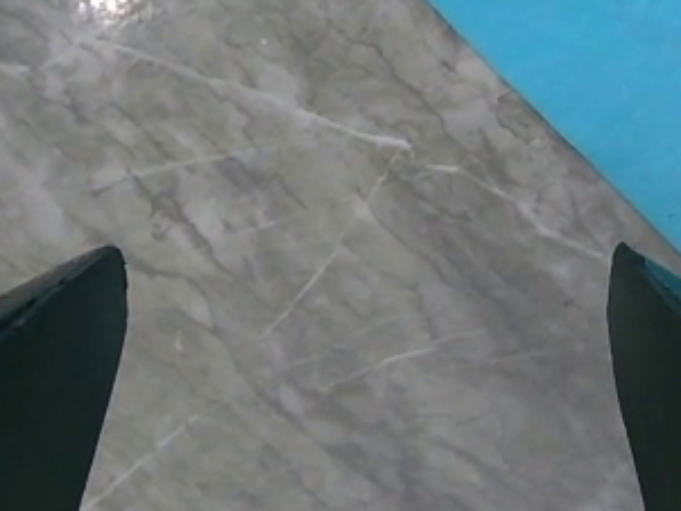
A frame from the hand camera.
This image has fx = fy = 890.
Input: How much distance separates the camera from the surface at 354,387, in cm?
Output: 25.9 cm.
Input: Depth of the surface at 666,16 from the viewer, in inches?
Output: 8.6 in.
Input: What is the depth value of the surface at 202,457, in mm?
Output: 272 mm.
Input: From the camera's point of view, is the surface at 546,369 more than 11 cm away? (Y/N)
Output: Y.
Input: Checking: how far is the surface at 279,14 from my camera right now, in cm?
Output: 23.0 cm.
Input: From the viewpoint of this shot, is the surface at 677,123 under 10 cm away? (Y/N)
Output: N.
